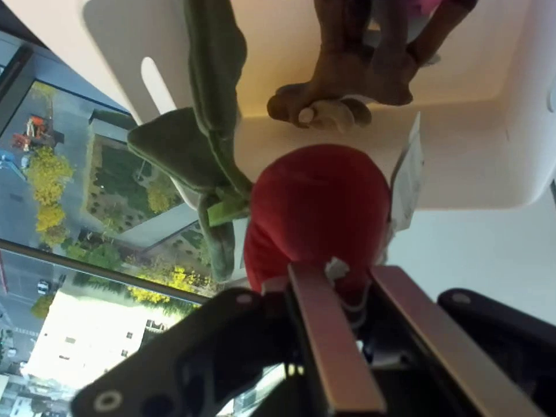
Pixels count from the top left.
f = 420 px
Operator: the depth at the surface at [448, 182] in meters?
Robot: 0.48 meters
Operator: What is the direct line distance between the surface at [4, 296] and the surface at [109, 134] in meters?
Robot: 0.85 meters
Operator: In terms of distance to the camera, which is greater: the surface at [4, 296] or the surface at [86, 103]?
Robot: the surface at [86, 103]
